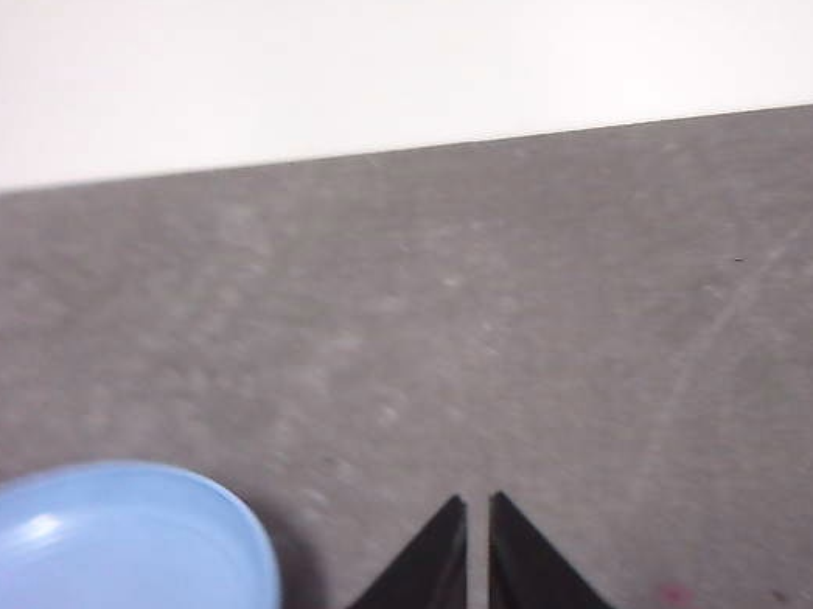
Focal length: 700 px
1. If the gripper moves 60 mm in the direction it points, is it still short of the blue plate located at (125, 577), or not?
Yes
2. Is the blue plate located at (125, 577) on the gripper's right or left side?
Looks like left.
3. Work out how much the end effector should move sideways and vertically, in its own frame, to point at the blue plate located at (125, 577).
The gripper should go 149 mm left and 127 mm down.
